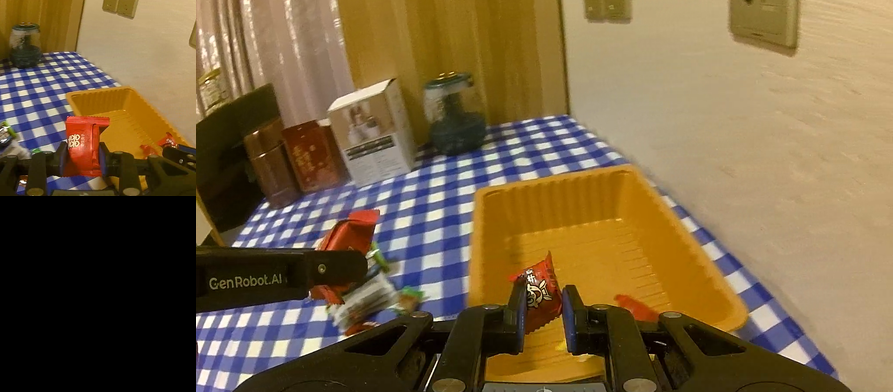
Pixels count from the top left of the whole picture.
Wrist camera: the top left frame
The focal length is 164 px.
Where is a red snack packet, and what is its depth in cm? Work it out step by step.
Position in the image: (84, 142)
Opposite edges: (85, 176), (87, 116)
Apparent size = √((87 - 85)² + (176 - 116)²) = 60 px
Actual size ≈ 5.7 cm
Depth = focal length × actual size / apparent size = 164 × 5.7 / 60 = 15.6 cm
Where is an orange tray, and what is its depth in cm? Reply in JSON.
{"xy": [99, 95], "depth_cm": 42.4}
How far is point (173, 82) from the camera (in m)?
0.42
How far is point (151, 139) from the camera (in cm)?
39.3
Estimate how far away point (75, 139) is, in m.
0.15
